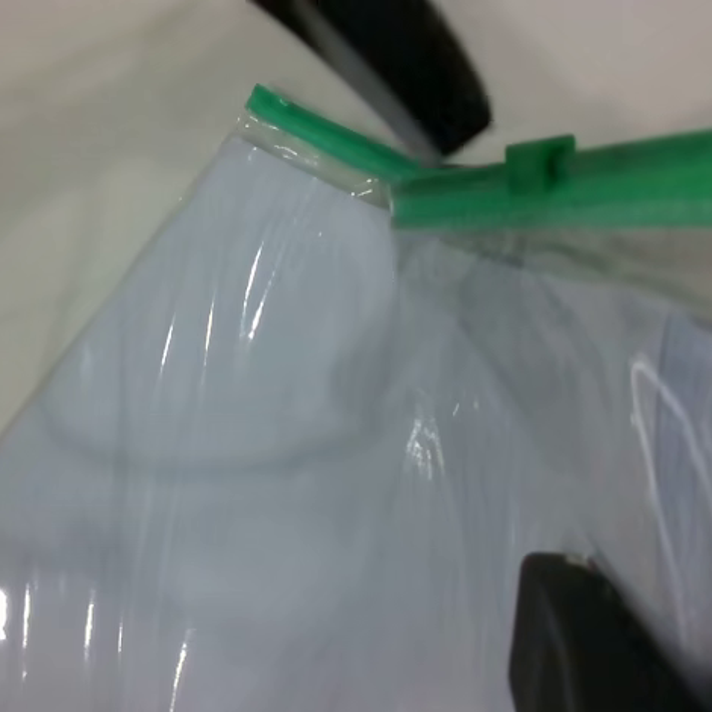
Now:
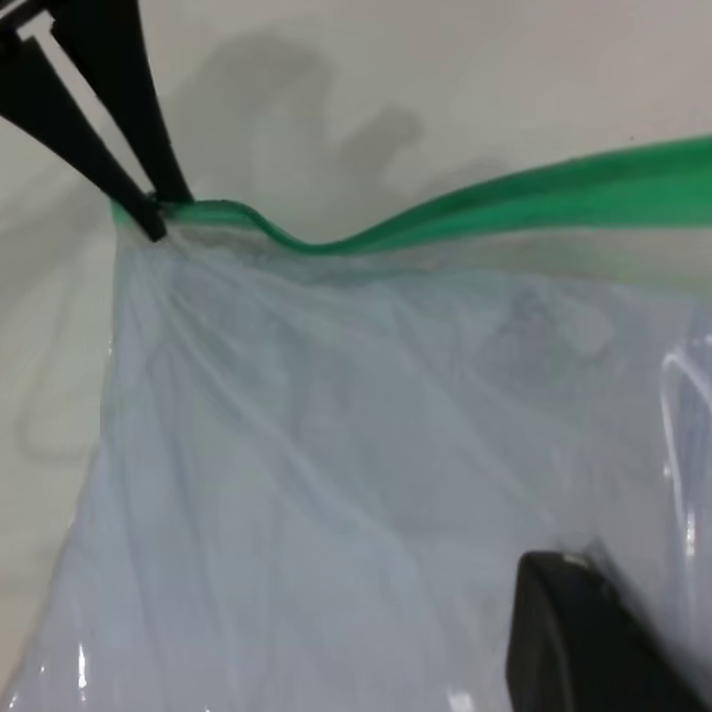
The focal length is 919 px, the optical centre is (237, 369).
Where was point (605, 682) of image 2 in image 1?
on the gripper
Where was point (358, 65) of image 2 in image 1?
out of view
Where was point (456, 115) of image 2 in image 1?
out of view
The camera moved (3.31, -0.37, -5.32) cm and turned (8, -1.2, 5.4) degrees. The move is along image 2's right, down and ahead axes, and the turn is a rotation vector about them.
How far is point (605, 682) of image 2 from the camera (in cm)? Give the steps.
Match in image 1: it moves with the camera, so can't triangulate
Depth by eye ≈ 9.5 cm
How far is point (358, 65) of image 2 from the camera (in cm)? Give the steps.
Match in image 1: out of view, so can't triangulate
Depth by eye ≈ 41.4 cm
